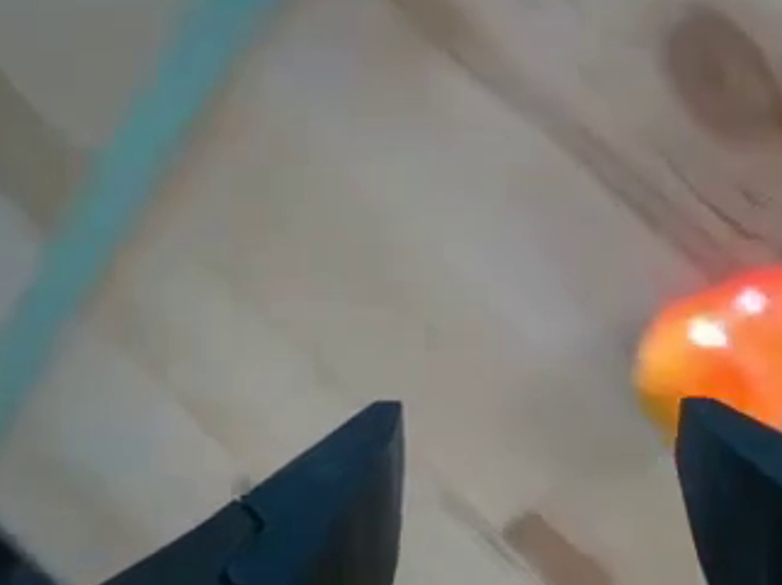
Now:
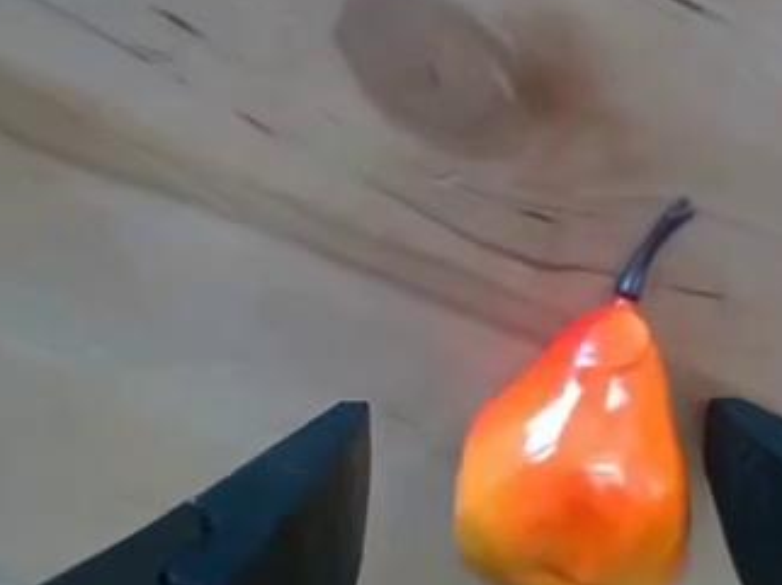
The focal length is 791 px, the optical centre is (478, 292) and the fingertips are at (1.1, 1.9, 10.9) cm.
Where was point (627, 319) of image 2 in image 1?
out of view
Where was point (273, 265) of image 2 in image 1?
[553, 171]
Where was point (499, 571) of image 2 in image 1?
[662, 402]
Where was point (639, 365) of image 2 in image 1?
out of view
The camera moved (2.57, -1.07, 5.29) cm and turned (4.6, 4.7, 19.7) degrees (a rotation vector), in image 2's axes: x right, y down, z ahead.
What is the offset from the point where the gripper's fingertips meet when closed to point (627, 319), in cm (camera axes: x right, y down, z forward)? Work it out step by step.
Same point in image 1: out of view, so can't triangulate
Depth by eye ≈ 9.8 cm
Right of the camera = (x - centre x) * depth / focal length = (627 - 478) * 9.8 / 791 = 1.8 cm
Down from the camera = (y - centre y) * depth / focal length = (319 - 292) * 9.8 / 791 = 0.3 cm
From the fingertips = (right, down, depth) - fingertips = (1.8, 0.3, 9.8) - (1.1, 1.9, 10.9) = (0.7, -1.6, -1.1) cm
If I closed now, would that point be between the fingertips? maybe
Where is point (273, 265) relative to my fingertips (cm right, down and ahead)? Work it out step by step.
Same point in image 1: (553, 171)
Lens distortion: small
Corrected for the turn = (553, 171) rotated by (-4.6, -4.7, -19.7) degrees = (455, 227)
Shift in x = 455 - 273 = 182 px
Pixels from centre = 455 - 478 = -23 px
Depth = (focal length * move right - pixels from centre * move ahead) / shift = (791 * 2.57 - (-23) * 5.29) / 182 = (2032.87 - (-121.67)) / 182 = 2154.54 / 182 = 11.8 cm
Right of the camera = (x - centre x) * depth / focal length = (273 - 478) * 11.8 / 791 = -3.1 cm
Down from the camera = (y - centre y) * depth / focal length = (265 - 292) * 11.8 / 791 = -0.4 cm
From the fingertips = (right, down, depth) - fingertips = (-3.1, -0.4, 11.8) - (1.1, 1.9, 10.9) = (-4.2, -2.3, 0.9) cm
If I closed now, would that point be between the fingertips? no
